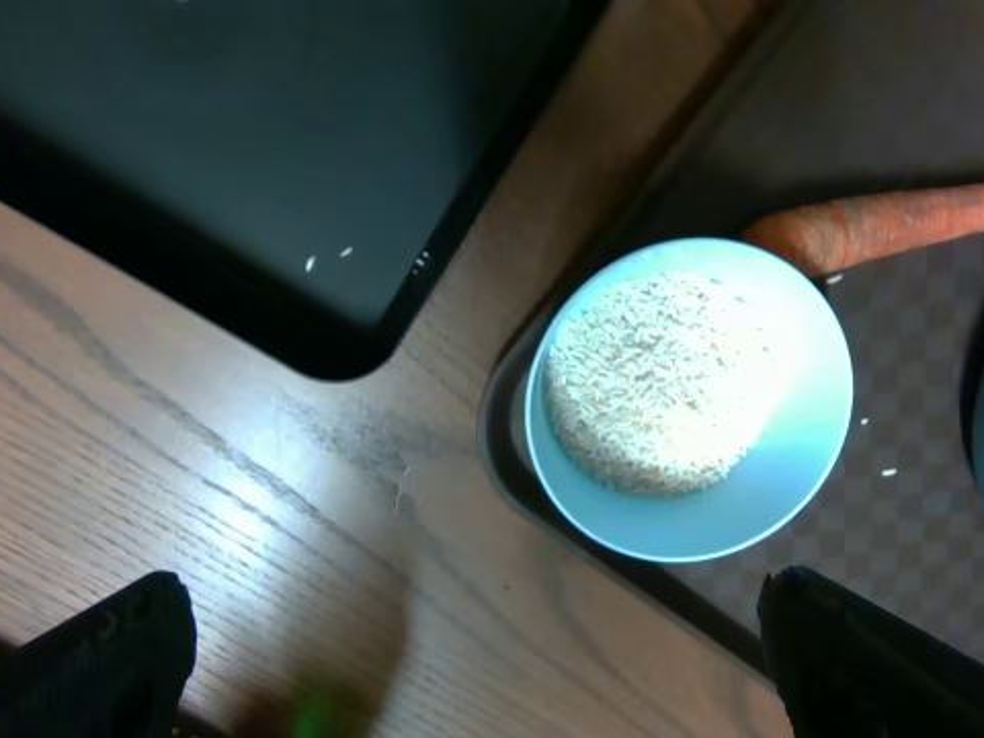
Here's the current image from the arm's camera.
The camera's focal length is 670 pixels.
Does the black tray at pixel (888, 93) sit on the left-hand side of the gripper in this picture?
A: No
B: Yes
A
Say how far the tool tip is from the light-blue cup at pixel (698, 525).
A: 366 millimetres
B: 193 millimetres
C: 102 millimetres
B
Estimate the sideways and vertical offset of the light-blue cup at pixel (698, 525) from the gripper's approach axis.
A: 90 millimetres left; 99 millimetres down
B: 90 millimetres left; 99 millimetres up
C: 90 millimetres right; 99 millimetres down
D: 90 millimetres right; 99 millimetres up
C
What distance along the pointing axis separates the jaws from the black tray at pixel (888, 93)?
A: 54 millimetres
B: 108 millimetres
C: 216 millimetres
C
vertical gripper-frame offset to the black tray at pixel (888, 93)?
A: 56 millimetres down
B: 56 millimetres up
B
